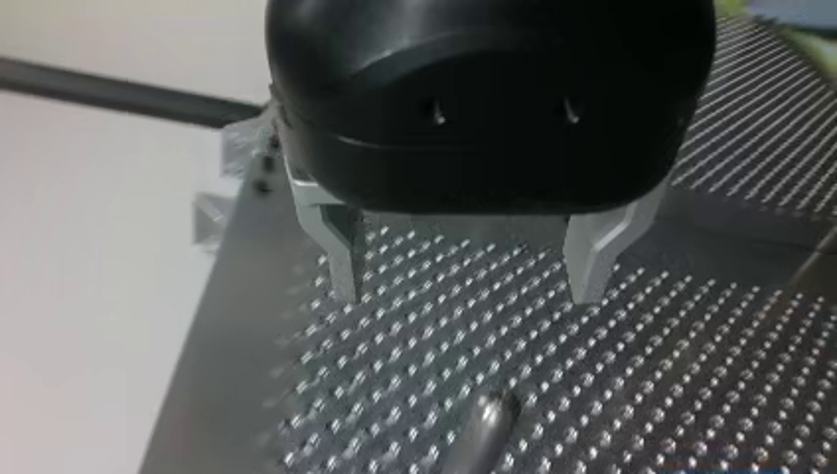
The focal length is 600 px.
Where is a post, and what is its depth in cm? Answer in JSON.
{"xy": [484, 427], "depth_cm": 14.1}
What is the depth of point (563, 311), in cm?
40.8
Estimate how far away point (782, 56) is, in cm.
98.1
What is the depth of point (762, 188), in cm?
61.3
